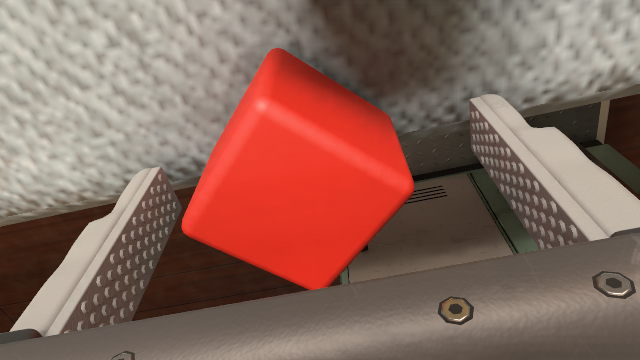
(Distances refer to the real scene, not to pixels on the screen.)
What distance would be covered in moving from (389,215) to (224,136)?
0.056 m

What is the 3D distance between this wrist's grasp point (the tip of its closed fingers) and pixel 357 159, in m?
0.048

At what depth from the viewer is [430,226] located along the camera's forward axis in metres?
0.739

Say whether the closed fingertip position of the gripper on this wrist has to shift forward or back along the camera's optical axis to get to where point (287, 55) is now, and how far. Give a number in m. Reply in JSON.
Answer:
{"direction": "back", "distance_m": 0.019}

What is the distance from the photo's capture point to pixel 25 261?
123.7 cm

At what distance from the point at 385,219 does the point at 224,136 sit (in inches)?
2.17

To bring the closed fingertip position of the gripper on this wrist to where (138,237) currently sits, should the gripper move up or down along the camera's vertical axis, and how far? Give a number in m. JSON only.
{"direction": "down", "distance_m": 0.026}

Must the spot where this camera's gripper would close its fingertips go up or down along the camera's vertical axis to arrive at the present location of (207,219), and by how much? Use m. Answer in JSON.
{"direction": "down", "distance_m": 0.019}

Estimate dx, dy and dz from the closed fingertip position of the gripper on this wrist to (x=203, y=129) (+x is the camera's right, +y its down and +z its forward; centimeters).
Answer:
(-4.2, -1.0, 0.3)

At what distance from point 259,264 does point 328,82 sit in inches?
2.44

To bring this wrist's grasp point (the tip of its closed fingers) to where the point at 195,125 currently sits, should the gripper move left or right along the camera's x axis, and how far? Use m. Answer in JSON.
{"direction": "left", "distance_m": 0.044}

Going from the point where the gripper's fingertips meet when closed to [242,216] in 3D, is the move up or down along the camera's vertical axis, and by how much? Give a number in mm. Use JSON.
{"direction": "down", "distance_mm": 18}

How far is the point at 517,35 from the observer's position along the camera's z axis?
0.138 meters

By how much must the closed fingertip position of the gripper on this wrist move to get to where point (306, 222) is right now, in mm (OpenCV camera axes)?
(-2, 20, -37)

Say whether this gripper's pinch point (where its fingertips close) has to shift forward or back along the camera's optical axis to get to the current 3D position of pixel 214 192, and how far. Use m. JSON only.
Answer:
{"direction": "back", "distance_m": 0.042}

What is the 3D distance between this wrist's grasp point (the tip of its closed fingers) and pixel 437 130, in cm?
5.1

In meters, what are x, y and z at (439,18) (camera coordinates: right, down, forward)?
(0.039, -0.052, 0.135)

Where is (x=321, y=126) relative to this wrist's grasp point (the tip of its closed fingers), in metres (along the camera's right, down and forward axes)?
(0.002, -0.005, -0.048)

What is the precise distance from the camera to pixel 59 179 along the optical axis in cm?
16.7

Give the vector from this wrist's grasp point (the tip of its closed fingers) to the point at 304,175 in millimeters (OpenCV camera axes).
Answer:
(-2, 7, -45)
